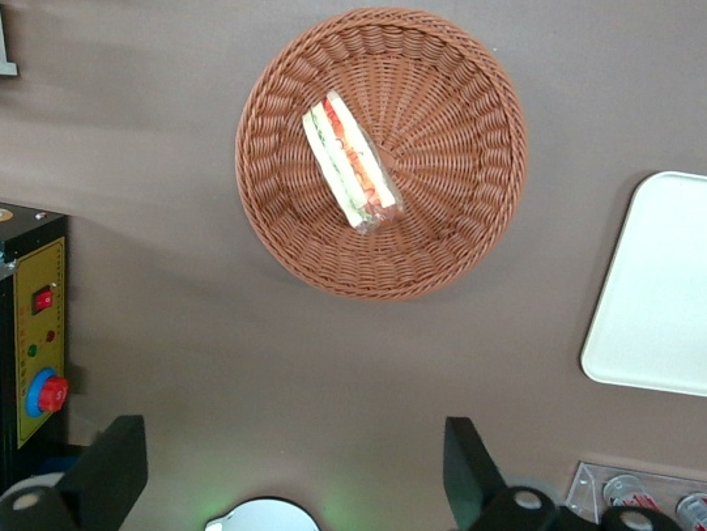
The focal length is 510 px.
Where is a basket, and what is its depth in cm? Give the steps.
Location: (463, 234)
Edge pixels: (235, 153), (526, 153)
Size in pixels = 526 - 235 = 291 px
Physical size ≈ 29.1 cm
Depth = focal length * physical size / size in pixels = 510 * 29.1 / 291 = 51.0 cm
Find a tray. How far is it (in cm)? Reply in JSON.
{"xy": [680, 293], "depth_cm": 60.1}
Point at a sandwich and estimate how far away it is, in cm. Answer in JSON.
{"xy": [352, 162], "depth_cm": 47.4}
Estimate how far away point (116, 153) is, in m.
0.574
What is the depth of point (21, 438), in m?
0.572
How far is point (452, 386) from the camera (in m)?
0.653
